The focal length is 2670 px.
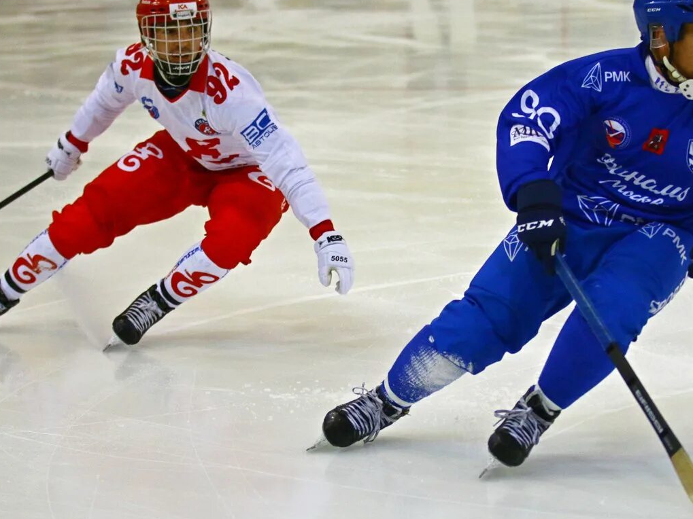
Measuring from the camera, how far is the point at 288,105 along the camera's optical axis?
1398 cm

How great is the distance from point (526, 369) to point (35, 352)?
1.34 m

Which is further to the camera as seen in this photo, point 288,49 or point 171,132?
point 288,49

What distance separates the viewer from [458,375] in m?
5.34

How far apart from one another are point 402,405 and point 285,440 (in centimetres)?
34

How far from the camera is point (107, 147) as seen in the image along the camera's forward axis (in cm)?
1224

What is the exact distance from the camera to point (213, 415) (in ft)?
20.0

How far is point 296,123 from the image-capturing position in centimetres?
1302

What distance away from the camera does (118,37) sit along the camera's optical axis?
19.2m

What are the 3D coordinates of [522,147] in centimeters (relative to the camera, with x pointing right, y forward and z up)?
(35, 528, 22)

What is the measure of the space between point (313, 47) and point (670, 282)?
1282cm

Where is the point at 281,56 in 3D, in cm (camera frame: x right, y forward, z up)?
(-42, 1735, 132)

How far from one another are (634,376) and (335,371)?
1.84 m

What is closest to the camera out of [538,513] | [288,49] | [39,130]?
[538,513]

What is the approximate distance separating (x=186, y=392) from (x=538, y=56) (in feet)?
34.5

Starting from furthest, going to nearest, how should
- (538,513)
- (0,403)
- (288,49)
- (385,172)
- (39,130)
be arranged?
1. (288,49)
2. (39,130)
3. (385,172)
4. (0,403)
5. (538,513)

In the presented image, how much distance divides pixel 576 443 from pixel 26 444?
119cm

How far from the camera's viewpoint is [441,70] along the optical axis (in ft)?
51.9

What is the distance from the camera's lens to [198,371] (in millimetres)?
6709

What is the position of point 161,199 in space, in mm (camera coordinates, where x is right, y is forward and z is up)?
(-499, 7211, 162)

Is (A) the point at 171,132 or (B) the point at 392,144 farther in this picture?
(B) the point at 392,144

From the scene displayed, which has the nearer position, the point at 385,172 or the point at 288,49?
the point at 385,172

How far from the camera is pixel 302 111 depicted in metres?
13.6
